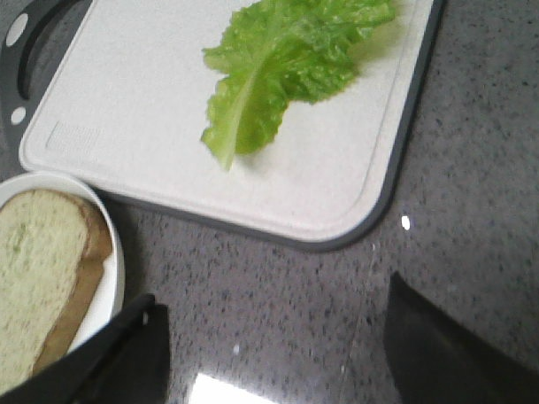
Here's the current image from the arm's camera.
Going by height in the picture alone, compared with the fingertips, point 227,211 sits higher.
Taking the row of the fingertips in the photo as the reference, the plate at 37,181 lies above it.
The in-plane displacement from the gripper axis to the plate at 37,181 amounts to 0.173 metres to the left and 0.028 metres down.
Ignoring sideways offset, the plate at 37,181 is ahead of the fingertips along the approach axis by 0.210 metres.
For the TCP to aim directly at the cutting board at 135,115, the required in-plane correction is 0.105 metres to the left and 0.015 metres up.
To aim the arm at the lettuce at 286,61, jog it 0.009 metres to the right and 0.057 metres up.
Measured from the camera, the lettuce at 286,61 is 0.287 metres away.
